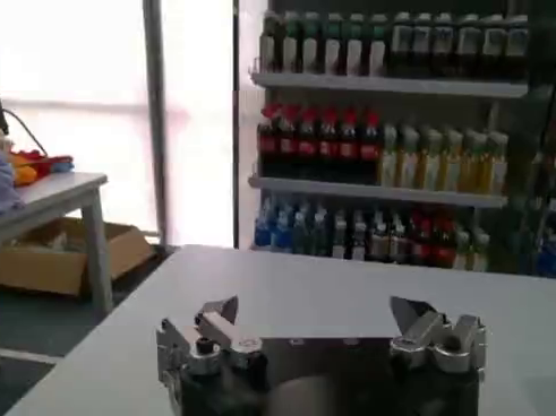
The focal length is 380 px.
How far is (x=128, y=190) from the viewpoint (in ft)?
7.313

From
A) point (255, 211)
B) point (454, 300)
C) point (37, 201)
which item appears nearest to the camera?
point (454, 300)

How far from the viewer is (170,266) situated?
1.819 ft

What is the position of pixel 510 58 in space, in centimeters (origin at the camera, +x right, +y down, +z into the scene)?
(74.1, -47.9, 115.7)

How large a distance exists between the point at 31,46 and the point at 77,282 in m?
1.315

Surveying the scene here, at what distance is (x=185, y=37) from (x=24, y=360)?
1.575 meters

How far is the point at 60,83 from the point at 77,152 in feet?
1.256

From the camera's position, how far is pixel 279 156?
1345 millimetres

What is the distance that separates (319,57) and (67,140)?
1668 mm

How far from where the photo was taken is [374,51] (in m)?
1.205

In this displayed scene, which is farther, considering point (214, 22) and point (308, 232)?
point (214, 22)

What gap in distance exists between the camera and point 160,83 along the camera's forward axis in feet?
6.503

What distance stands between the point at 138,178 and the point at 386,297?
6.480ft

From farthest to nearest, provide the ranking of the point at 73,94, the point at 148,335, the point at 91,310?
the point at 73,94
the point at 91,310
the point at 148,335

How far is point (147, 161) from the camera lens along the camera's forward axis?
2.151 metres

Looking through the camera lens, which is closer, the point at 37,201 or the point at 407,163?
the point at 37,201

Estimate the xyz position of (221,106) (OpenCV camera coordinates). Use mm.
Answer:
(-293, -528, 1969)

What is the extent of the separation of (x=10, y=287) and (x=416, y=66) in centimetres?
219.7

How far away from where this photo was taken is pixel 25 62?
2.121 m

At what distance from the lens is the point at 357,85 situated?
4.018 ft

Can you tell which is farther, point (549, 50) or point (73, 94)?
point (73, 94)

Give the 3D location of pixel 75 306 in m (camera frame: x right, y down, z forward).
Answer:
(-0.991, 0.486, 1.860)

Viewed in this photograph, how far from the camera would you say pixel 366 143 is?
127.5 centimetres
